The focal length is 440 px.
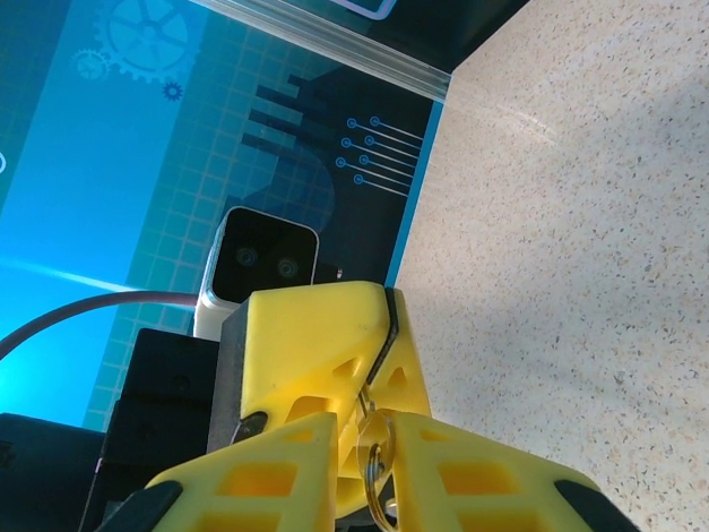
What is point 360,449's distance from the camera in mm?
102

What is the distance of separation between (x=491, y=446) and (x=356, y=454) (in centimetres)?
4.2

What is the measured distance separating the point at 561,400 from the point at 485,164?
0.311m

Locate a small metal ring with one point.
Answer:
[373,477]

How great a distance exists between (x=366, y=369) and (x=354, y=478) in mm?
36

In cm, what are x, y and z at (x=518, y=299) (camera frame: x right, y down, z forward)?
(14.8, 3.0, 39.8)

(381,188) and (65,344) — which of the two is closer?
(65,344)

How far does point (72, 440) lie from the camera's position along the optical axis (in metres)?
0.186

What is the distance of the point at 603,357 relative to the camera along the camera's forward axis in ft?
0.955

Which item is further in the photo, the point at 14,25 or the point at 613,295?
the point at 14,25

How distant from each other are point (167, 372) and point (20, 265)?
2.194 feet

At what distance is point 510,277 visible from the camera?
419mm

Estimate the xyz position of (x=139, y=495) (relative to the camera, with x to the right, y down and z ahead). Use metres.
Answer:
(-0.030, 0.032, 0.061)

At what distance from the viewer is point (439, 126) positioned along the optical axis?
0.734 metres

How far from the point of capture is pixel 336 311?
99mm

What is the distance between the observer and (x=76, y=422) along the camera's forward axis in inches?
26.57

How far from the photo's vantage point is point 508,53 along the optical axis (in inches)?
22.22

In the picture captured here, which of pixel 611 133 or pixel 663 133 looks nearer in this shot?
pixel 663 133
